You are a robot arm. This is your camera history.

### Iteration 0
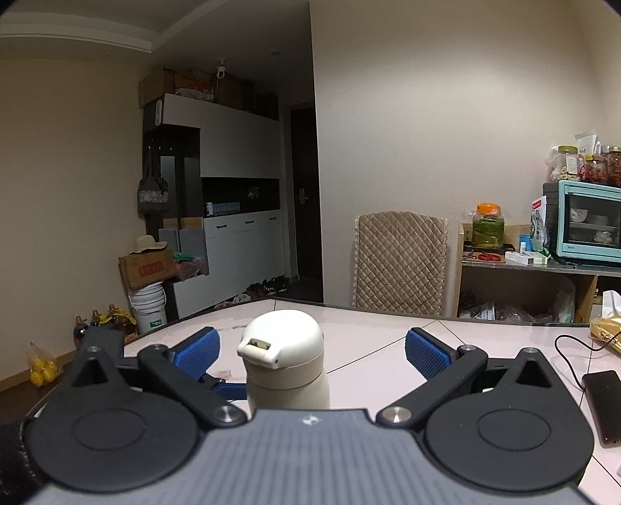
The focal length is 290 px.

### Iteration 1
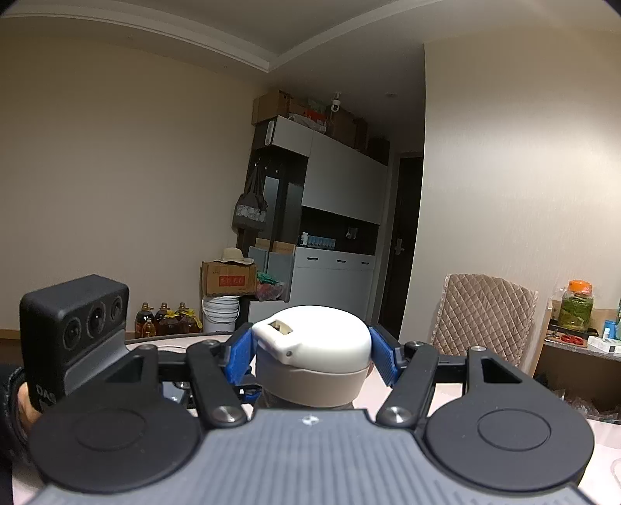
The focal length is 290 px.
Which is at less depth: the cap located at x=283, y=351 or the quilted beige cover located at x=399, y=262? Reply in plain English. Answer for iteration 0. The cap, it seems.
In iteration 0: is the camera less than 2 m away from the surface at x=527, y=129 yes
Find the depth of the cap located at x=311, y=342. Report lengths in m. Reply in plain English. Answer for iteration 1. The camera is 0.12 m from the cap located at x=311, y=342.
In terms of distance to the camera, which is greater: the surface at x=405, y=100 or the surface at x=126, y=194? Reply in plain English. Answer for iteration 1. The surface at x=405, y=100.
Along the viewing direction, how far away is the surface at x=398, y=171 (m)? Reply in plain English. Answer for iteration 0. About 1.32 m.
